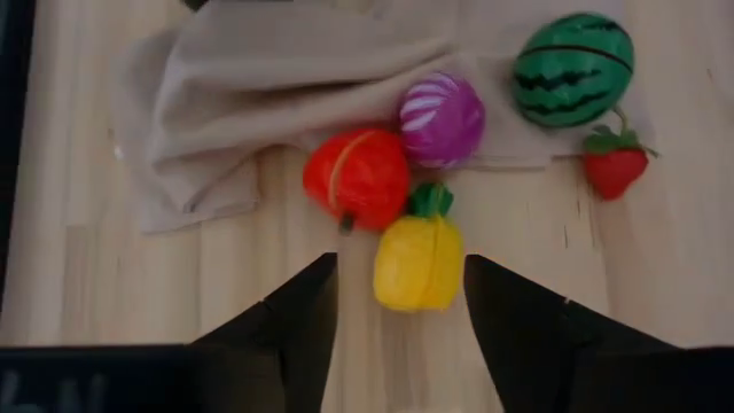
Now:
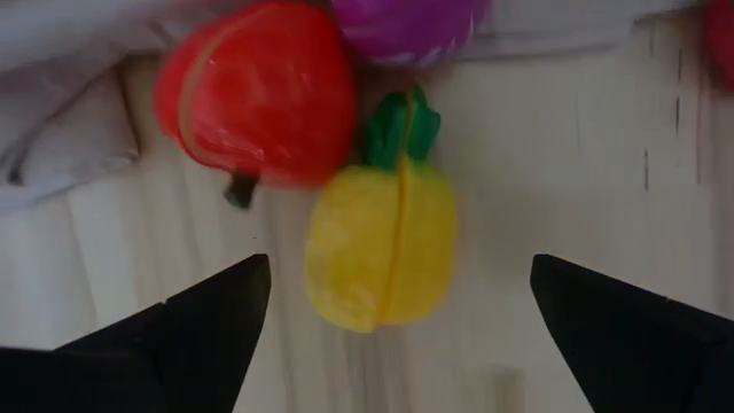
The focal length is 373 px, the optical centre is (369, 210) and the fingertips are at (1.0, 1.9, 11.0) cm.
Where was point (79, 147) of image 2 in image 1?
[233, 195]
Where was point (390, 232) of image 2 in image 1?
[431, 250]
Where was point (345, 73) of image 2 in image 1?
[405, 168]
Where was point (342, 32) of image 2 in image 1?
[406, 148]
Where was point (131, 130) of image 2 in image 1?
[258, 189]
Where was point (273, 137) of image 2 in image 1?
[372, 196]
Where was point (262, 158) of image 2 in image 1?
[365, 206]
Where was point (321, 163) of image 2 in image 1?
[390, 213]
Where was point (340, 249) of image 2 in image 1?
[403, 257]
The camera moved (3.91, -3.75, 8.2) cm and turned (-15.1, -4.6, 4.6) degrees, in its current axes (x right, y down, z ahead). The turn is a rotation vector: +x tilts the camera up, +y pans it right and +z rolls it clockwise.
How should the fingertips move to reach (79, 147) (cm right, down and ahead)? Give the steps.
Same point in image 1: (233, 195)
Lens distortion: small
Without the rotation = (233, 195) rotated by (15.1, 4.6, -4.6) degrees = (256, 105)
Disparity in x = 256 - 79 = 177 px
Pixels from centre = 256 - 369 = -113 px
Depth = (focal length * move right - pixels from centre * move ahead) / disparity = (373 * 3.91 - (-113) * 8.2) / 177 = (1458.43 - (-926.6)) / 177 = 2385.03 / 177 = 13.5 cm
Right of the camera: about -10.7 cm
Down from the camera: about -2.3 cm
Offset = (right, down, depth) - fingertips = (-10.7, -2.3, 13.5) - (1.0, 1.9, 11.0) = (-11.7, -4.2, 2.5) cm
Between the fingers? no
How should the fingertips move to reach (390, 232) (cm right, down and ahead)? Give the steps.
Same point in image 1: (431, 250)
Lens distortion: small
Without the rotation = (431, 250) rotated by (15.1, 4.6, -4.6) degrees = (462, 144)
Disparity in y = 144 - 232 = -88 px
Pixels from centre = 144 - 210 = -66 px
Depth = (focal length * move down - pixels from centre * move ahead) / disparity = (373 * (-3.75) - (-66) * 8.2) / (-88) = (-1398.75 - (-541.2)) / (-88) = -857.55 / (-88) = 9.7 cm
Right of the camera = (x - centre x) * depth / focal length = (390 - 369) * 9.7 / 373 = 0.5 cm
Down from the camera = (y - centre y) * depth / focal length = (232 - 210) * 9.7 / 373 = 0.6 cm
Offset = (right, down, depth) - fingertips = (0.5, 0.6, 9.7) - (1.0, 1.9, 11.0) = (-0.5, -1.3, -1.3) cm
Between the fingers? maybe
